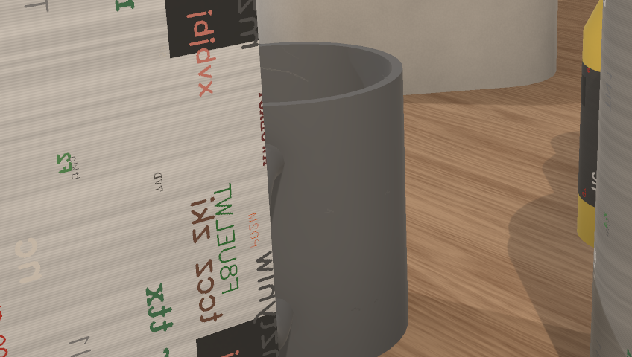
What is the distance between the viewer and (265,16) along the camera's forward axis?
59.4 centimetres

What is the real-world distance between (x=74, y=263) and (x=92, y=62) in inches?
1.25

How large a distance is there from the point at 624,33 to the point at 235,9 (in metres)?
0.108

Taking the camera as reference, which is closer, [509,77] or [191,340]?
[191,340]

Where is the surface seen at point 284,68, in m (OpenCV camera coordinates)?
(-0.010, -0.035, 0.375)

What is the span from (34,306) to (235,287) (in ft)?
0.119

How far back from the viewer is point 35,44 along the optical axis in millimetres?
174

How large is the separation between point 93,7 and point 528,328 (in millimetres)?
218

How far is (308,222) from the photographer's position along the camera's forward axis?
32.3 cm

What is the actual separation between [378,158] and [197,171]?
0.138 m

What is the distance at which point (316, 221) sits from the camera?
0.324 metres

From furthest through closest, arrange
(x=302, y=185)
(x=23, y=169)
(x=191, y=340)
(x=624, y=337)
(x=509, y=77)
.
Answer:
(x=509, y=77), (x=302, y=185), (x=624, y=337), (x=191, y=340), (x=23, y=169)

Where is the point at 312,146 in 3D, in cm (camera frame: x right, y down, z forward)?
(-0.1, -0.8, 31.6)

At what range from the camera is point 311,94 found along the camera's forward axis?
37.8 cm

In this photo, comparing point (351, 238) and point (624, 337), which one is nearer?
point (624, 337)

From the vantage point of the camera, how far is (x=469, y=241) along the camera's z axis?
42.3 centimetres

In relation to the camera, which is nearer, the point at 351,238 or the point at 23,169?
the point at 23,169

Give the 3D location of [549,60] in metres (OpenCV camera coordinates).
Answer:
(0.119, -0.060, 0.610)

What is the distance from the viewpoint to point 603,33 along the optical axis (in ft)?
0.917

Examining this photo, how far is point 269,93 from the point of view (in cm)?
37.8

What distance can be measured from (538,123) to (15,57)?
399 mm

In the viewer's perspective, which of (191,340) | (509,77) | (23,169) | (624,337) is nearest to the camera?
(23,169)

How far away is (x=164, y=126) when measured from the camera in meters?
0.190
